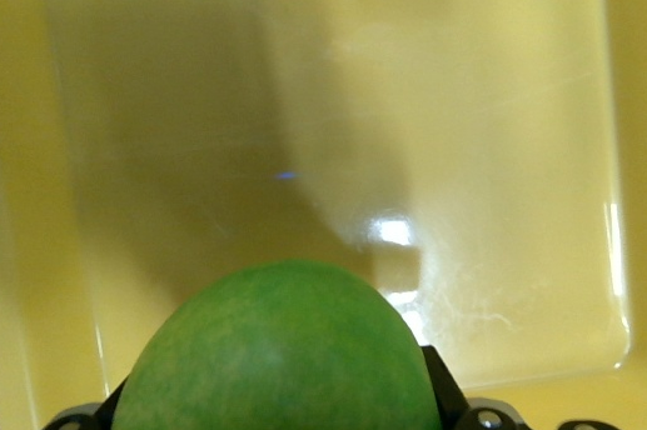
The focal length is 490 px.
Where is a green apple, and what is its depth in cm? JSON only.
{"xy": [285, 375], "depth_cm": 10.1}
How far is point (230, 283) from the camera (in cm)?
12.2
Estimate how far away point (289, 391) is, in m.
0.100
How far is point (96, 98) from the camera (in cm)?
18.3
